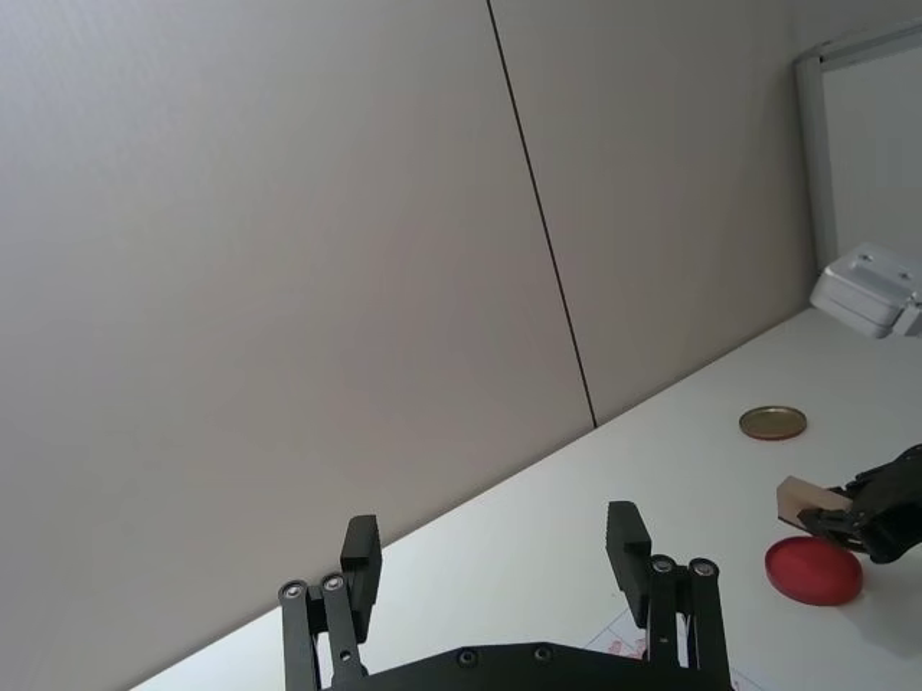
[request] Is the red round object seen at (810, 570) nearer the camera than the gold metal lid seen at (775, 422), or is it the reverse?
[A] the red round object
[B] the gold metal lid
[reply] A
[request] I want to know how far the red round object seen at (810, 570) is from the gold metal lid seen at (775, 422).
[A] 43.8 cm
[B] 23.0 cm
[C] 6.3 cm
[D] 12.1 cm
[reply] B
